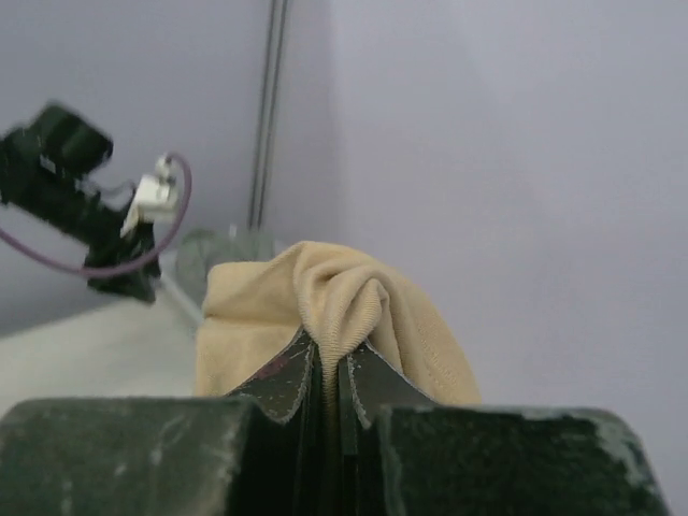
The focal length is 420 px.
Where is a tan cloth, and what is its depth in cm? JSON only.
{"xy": [330, 289], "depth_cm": 13.3}
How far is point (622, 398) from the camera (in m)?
0.552
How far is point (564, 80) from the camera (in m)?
0.513
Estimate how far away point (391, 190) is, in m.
0.740
